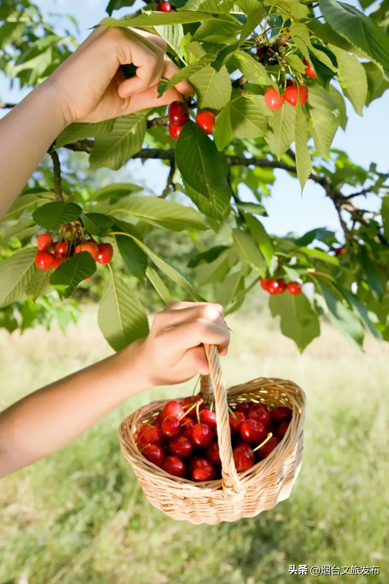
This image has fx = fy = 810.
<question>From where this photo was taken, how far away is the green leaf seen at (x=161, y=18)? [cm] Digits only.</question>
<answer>65</answer>
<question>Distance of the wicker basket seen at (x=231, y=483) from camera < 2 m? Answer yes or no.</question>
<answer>Yes.</answer>
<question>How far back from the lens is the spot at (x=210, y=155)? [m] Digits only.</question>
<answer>0.80</answer>
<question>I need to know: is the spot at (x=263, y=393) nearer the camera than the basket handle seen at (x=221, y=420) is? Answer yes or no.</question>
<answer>No.</answer>
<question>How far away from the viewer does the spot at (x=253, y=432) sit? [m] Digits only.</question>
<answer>0.93</answer>
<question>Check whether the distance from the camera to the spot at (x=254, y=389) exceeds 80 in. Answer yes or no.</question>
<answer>No.</answer>
